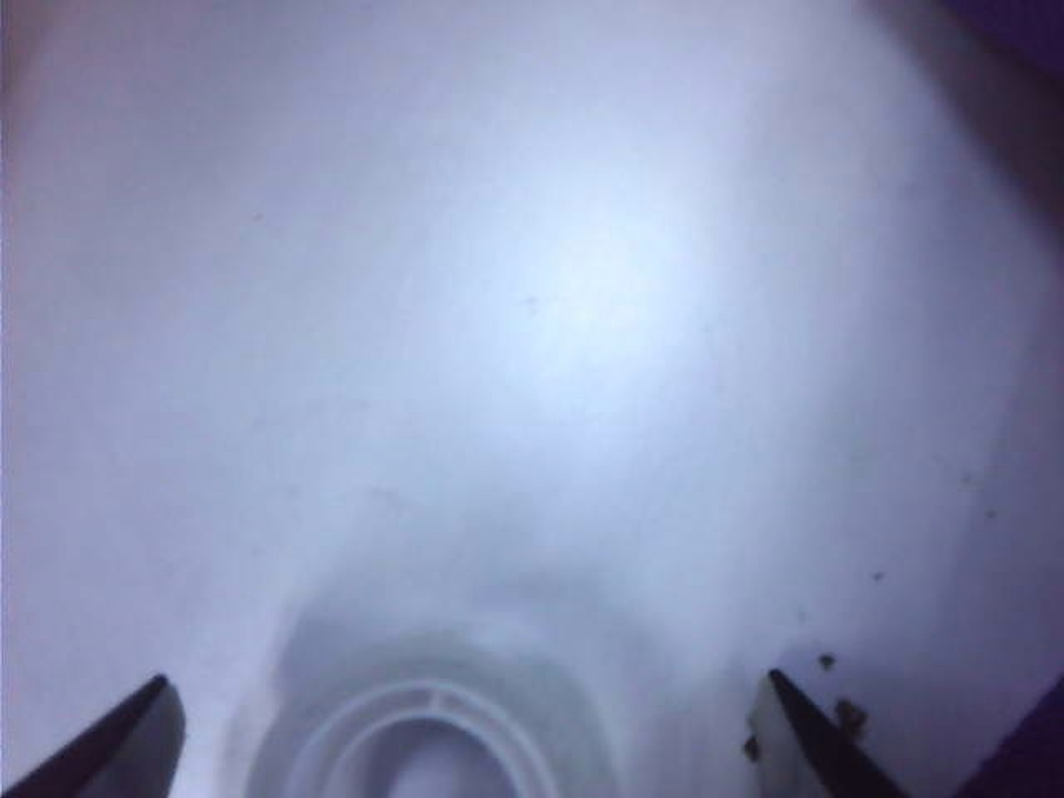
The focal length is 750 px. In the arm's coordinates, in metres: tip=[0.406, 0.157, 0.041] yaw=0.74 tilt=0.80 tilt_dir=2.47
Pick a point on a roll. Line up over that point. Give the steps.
Roll: pixel (436, 732)
Spot straight below the gripper: (489, 680)
Error right in the picture ≈ -0.007 m
Error up in the picture ≈ -0.007 m
Picture right, in the arm's axes = (cos(yaw), sin(yaw)) = (cos(0.74), sin(0.74)) = (0.738, 0.674)
Picture up, in the arm's axes = (-sin(yaw), cos(yaw)) = (-0.674, 0.738)
Move = error right · picture right + error up · picture up = -0.007 · (0.738, 0.674) + (-0.007) · (-0.674, 0.738) = (0.000, -0.010) m
New position = tip + move = (0.406, 0.157) + (0.000, -0.010) = (0.406, 0.147) m
Distance to move = √(0.000² + (-0.010)²) = 0.010 m
Lined up to begin with (within 0.02 m)? 0.010 < 0.02, so yes
